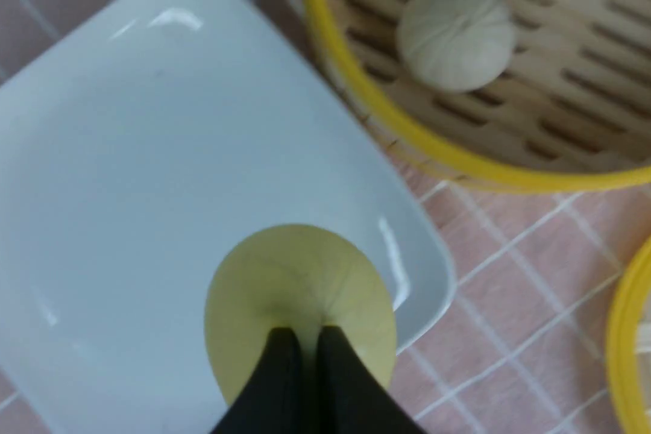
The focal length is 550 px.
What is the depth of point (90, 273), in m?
0.309
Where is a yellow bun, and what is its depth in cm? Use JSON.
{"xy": [296, 281], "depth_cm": 11.6}
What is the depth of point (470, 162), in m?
0.248
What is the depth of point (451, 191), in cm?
29.5
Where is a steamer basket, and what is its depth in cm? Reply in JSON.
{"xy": [550, 131], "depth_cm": 25.9}
